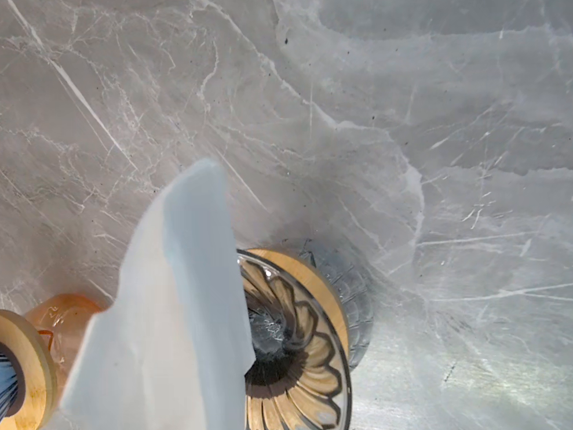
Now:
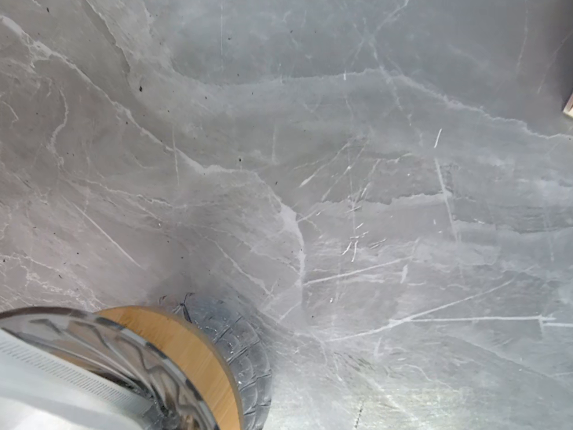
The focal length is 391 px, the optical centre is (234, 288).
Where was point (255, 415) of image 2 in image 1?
[354, 352]
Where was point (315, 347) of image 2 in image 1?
[418, 303]
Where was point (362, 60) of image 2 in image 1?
[525, 16]
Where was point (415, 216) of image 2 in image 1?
[550, 190]
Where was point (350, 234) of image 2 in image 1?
[474, 201]
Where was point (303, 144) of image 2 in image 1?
[441, 106]
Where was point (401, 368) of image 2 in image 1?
[503, 337]
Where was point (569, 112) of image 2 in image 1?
out of view
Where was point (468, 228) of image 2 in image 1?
out of view
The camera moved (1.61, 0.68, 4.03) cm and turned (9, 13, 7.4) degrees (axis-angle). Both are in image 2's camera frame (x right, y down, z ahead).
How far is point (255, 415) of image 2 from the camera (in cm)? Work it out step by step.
In image 1: (354, 352)
Lens distortion: small, but non-square pixels can throw off triangulation
Depth by eye ≈ 26.8 cm
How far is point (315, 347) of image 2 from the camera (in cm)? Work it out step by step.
In image 1: (418, 303)
Lens distortion: small
Without the rotation = (418, 303) rotated by (-9, -13, -7.4) degrees = (325, 345)
Parallax in x = 325 − 315 = 10 px
Pixels from centre = 325 − 234 = 91 px
Depth = (focal length × move right − pixels from centre × move ahead) ÷ parallax = (391 × 1.61 − 91 × 4.03) ÷ 10 = (629.51 − 366.73) ÷ 10 = 262.78 ÷ 10 = 26.3 cm
